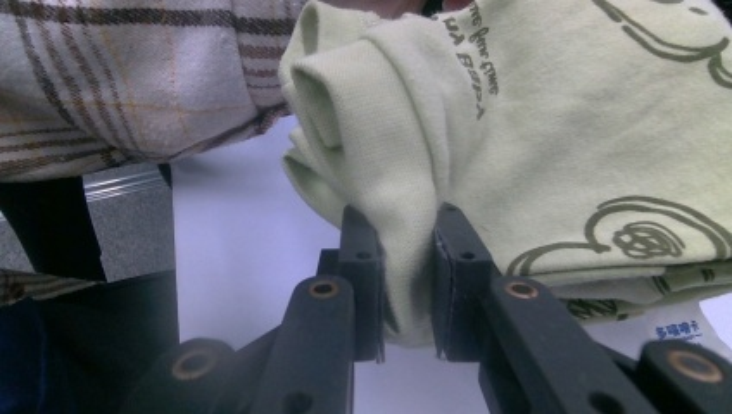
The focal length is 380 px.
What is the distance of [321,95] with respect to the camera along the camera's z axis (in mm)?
95

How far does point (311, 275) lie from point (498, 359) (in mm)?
162

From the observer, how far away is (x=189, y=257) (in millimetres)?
226

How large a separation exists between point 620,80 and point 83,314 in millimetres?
373

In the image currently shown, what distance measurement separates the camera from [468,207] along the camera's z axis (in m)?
0.118

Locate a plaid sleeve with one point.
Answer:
(130, 78)

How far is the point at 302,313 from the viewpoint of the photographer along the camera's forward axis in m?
0.064

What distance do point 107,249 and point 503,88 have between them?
1234 millimetres

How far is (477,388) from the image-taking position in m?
0.177

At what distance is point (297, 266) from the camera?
0.736ft

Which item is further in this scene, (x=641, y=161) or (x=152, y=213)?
(x=152, y=213)

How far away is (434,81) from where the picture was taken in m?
0.097

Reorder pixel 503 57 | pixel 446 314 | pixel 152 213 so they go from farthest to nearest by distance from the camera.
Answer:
1. pixel 152 213
2. pixel 503 57
3. pixel 446 314

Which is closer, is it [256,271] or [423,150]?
[423,150]

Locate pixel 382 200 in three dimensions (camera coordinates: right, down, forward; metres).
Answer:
(0.004, -0.001, 0.091)

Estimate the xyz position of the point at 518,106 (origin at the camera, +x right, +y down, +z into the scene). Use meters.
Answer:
(0.054, -0.035, 0.132)

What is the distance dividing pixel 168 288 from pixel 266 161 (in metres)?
0.216

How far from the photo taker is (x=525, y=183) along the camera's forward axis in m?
0.121
